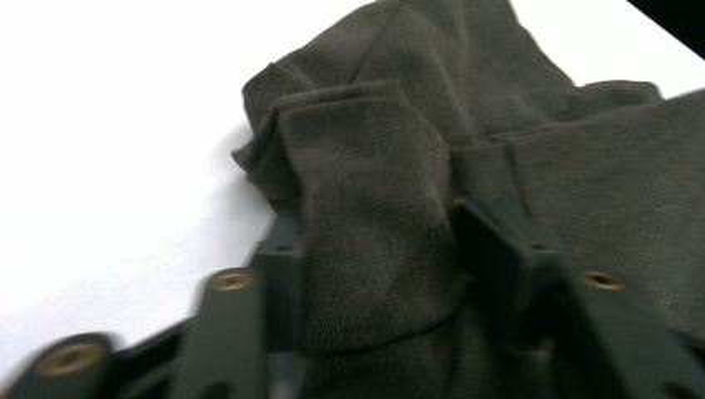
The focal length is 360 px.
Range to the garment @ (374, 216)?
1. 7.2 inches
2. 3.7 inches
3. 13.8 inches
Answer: 2.
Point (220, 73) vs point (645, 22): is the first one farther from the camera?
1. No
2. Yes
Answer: 1.
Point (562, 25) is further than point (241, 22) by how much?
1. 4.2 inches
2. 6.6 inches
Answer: 1.
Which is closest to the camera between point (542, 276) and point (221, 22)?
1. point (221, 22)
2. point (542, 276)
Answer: 2.
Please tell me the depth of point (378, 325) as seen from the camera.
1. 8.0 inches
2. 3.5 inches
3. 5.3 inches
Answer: 2.
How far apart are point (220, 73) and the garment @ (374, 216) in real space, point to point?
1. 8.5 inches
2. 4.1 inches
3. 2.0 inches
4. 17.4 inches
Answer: 2.
